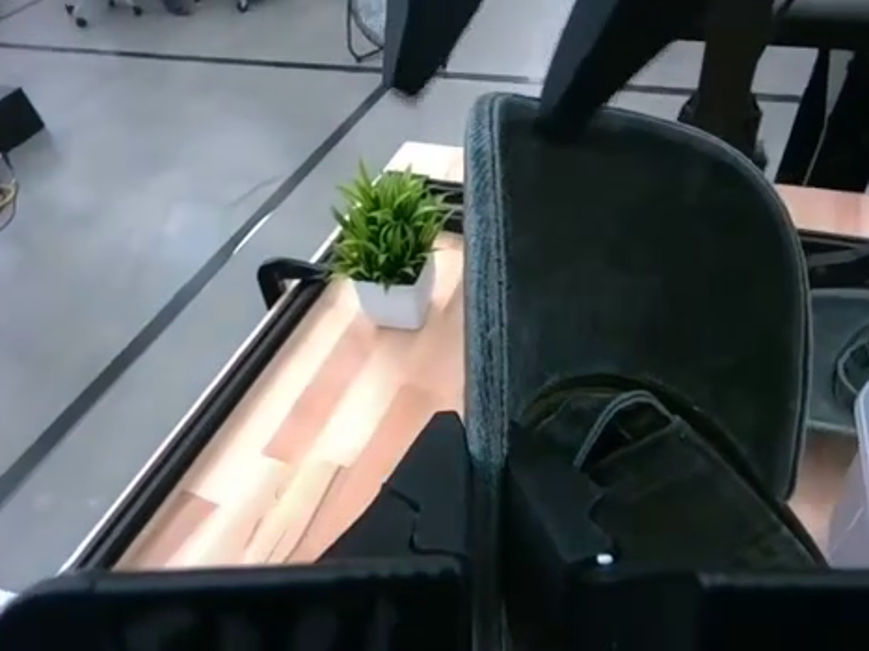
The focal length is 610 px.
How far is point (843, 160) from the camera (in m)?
0.816
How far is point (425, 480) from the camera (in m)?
0.078
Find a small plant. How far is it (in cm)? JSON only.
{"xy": [393, 218], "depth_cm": 53.3}
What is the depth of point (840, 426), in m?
0.458
